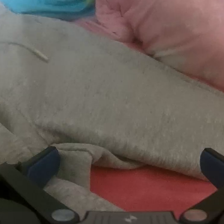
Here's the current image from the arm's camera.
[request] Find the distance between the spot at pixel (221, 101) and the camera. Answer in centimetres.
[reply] 30.7 centimetres
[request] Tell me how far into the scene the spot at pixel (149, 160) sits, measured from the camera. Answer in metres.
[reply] 0.178 metres
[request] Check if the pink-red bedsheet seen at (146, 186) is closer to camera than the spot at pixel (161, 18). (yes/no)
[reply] yes
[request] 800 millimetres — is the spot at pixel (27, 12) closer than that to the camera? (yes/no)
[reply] yes
